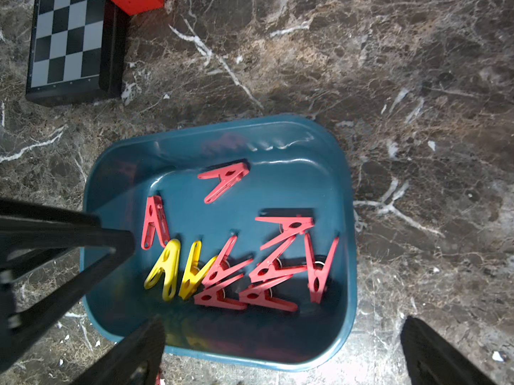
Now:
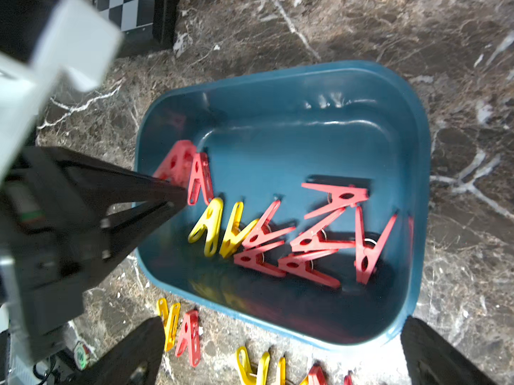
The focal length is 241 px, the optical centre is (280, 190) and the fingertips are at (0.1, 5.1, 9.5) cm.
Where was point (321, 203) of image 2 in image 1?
[274, 234]
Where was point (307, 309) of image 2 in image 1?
[269, 336]
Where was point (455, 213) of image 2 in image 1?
[382, 230]
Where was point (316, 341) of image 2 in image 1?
[279, 365]
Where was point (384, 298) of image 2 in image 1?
[333, 313]
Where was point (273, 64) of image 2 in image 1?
[221, 112]
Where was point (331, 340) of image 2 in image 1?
[292, 361]
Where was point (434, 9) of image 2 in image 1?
[348, 70]
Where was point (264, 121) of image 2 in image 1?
[216, 163]
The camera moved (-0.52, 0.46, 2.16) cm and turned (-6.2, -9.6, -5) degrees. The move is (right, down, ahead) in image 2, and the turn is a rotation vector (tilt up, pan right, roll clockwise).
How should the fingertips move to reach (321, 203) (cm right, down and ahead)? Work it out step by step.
In image 1: (274, 234)
Lens distortion: small
Corrected for the turn = (274, 234) rotated by (6.2, 9.6, 5) degrees = (312, 209)
Shift in x = 312 - 321 = -9 px, too small to triangulate
Depth ≈ 21.5 cm
Right of the camera = (x - centre x) * depth / focal length = (321 - 280) * 21.5 / 241 = 3.7 cm
Down from the camera = (y - centre y) * depth / focal length = (203 - 190) * 21.5 / 241 = 1.2 cm
Offset = (right, down, depth) - fingertips = (3.7, 1.2, 21.5) - (0.1, 5.1, 9.5) = (3.6, -3.9, 12.0) cm
Is that point where the fingertips would close? no
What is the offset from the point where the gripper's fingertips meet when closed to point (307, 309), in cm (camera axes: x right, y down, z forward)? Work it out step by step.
In image 1: (269, 336)
Lens distortion: small
Corrected for the turn = (269, 336) rotated by (6.2, 9.6, 5) degrees = (298, 303)
Shift in x = 298 - 307 = -9 px, too small to triangulate
Depth ≈ 18.2 cm
Right of the camera ≈ 2.0 cm
Down from the camera ≈ 8.3 cm
Offset = (right, down, depth) - fingertips = (2.0, 8.3, 18.2) - (0.1, 5.1, 9.5) = (1.9, 3.2, 8.7) cm
Is that point where the fingertips would close? no
